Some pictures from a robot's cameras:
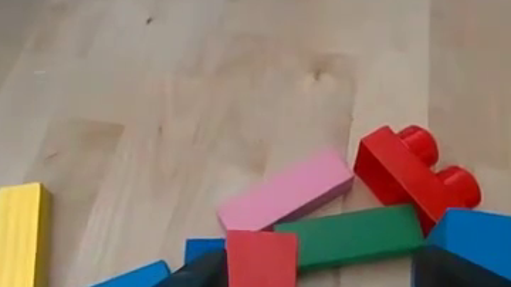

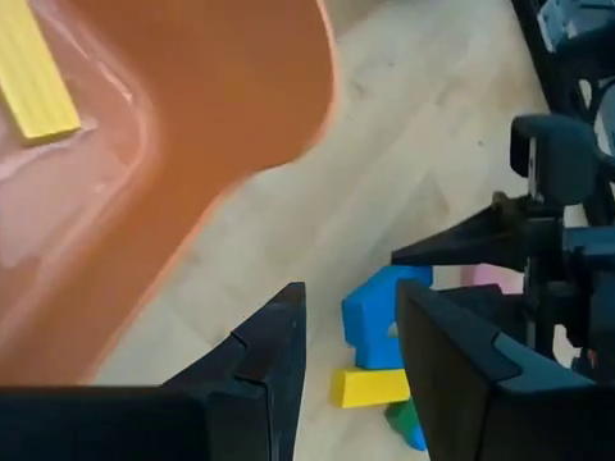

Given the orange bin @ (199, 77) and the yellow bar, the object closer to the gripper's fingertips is the orange bin.
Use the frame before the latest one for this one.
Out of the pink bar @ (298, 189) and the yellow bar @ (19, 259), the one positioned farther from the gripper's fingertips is the yellow bar.
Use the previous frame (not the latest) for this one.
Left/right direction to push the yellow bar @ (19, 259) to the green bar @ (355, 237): right.
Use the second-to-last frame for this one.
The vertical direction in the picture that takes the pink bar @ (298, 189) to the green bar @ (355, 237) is down.
